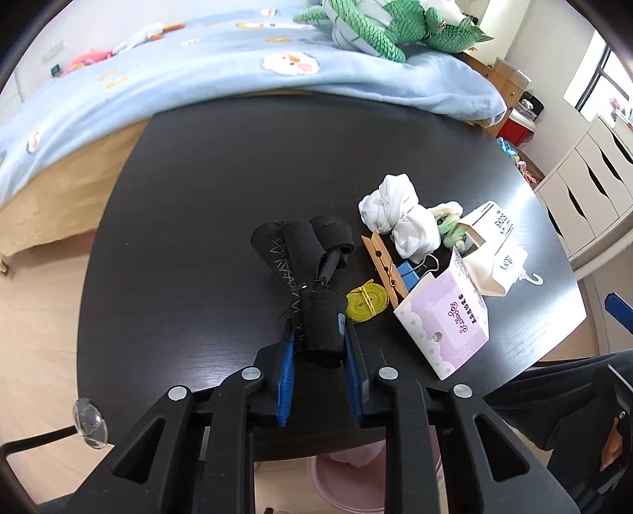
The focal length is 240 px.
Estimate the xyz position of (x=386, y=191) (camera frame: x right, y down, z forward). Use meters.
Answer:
(0.049, -0.056, 0.167)

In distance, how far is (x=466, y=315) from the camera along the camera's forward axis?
13.4 centimetres

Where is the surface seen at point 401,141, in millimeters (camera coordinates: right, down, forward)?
(98, -152, 253)

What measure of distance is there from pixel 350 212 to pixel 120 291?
0.630 feet

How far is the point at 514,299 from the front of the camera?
177 mm

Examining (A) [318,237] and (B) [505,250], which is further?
(B) [505,250]

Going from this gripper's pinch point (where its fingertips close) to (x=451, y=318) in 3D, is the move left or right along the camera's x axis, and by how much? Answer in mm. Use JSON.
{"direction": "right", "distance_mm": 82}

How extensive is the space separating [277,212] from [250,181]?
0.043m

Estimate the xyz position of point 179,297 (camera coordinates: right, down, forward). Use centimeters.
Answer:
(-9.3, 2.0, 14.3)

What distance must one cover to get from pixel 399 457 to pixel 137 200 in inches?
9.86

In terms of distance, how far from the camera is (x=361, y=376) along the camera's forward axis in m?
0.076

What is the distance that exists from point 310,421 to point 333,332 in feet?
0.224

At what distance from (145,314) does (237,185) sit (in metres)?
0.126

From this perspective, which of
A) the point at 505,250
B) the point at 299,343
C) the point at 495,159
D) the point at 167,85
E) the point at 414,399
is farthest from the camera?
the point at 495,159

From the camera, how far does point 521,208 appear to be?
245 mm

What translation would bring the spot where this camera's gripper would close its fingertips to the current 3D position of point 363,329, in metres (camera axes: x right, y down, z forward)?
(0.028, 0.004, 0.020)

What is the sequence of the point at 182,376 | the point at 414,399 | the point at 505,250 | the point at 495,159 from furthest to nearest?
the point at 495,159, the point at 505,250, the point at 182,376, the point at 414,399

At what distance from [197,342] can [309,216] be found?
12.1 centimetres

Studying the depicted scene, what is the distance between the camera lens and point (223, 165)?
199 mm

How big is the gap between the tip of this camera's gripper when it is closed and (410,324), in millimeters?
55

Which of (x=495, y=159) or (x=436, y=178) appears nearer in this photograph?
(x=436, y=178)

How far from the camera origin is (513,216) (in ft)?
0.760

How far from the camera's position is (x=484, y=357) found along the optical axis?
150 mm

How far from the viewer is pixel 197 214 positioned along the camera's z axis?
0.564ft

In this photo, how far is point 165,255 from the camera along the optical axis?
15.4 cm

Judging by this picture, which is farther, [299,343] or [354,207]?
[354,207]

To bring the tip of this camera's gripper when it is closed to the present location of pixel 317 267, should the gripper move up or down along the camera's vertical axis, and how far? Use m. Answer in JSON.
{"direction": "up", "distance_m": 0.035}
